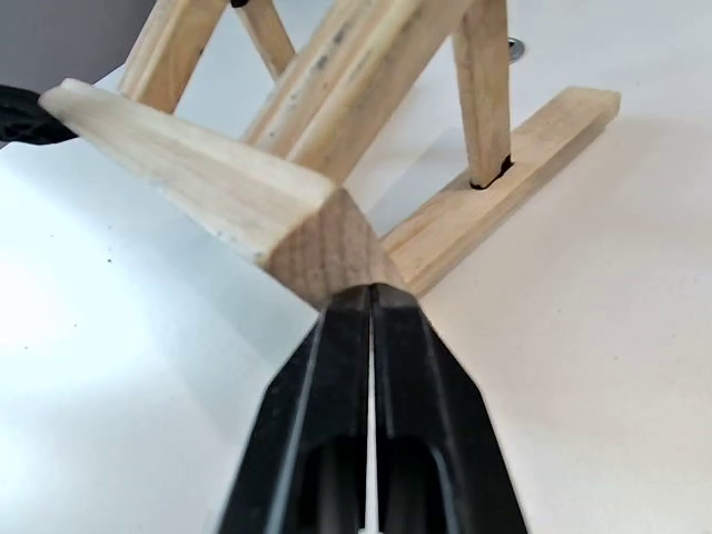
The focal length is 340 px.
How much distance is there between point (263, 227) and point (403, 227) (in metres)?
0.128

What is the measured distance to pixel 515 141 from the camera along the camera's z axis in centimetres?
22.1

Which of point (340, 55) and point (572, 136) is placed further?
point (572, 136)

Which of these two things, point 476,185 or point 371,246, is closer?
point 371,246

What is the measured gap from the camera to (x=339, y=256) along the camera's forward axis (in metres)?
0.093

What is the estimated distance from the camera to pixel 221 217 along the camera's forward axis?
0.302 ft

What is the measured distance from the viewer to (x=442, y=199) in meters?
0.206

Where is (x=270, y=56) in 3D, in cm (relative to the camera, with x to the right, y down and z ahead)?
(-6.3, -16.0, 23.8)

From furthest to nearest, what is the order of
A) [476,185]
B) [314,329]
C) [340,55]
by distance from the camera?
[476,185]
[340,55]
[314,329]

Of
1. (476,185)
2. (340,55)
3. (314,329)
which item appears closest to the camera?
(314,329)

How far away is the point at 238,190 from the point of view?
96 mm

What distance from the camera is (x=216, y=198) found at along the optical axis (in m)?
0.098

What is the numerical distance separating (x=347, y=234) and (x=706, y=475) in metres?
0.177

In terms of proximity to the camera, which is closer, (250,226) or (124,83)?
(250,226)

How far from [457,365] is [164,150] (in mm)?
127

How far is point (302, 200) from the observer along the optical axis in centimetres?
8.5

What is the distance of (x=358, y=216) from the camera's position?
91 mm

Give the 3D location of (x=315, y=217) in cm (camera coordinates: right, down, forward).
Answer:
(-1.1, -1.6, 8.3)

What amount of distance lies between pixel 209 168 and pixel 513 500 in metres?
0.115

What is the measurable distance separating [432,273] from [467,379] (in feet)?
0.406

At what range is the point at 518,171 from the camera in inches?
8.08

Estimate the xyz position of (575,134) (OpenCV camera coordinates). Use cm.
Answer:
(13.5, -9.4, 21.2)

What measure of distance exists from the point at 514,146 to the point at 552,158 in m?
0.024
